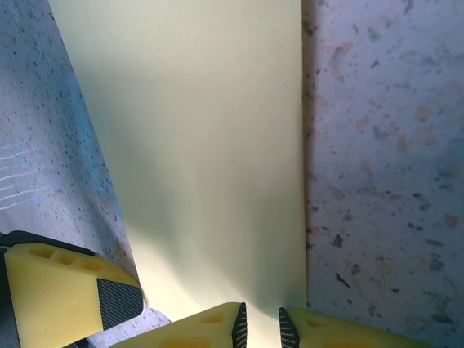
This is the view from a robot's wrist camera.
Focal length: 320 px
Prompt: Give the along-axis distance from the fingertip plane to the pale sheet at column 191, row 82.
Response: 19 millimetres

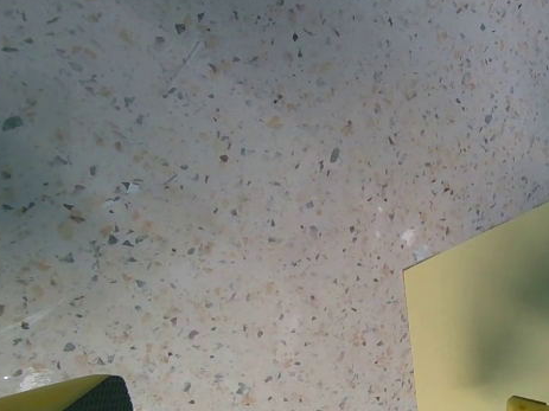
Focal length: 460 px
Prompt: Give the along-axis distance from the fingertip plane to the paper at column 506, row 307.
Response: 138 millimetres

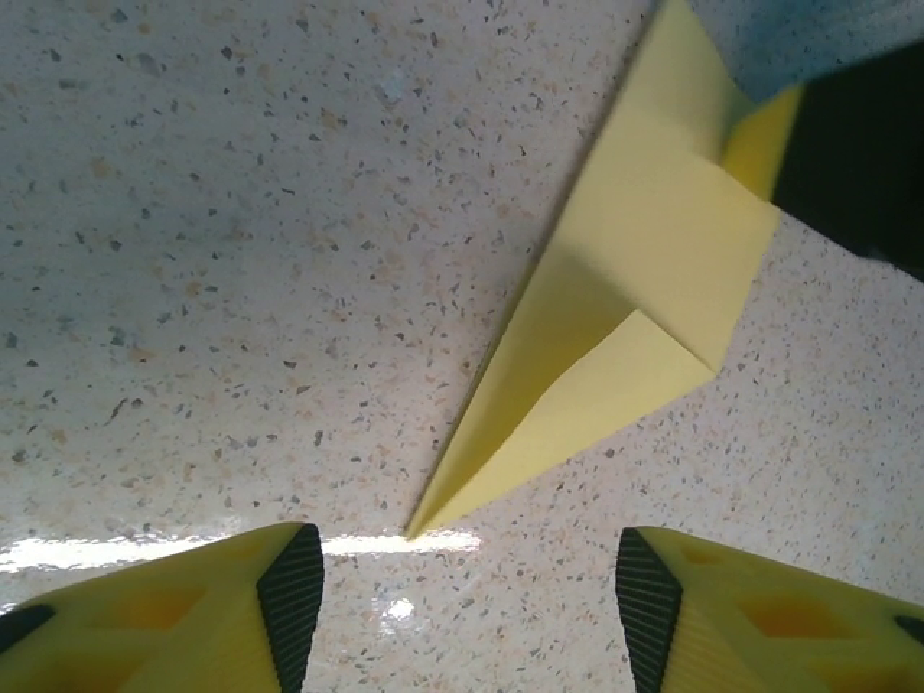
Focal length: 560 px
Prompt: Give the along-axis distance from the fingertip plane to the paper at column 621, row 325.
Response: 110 millimetres

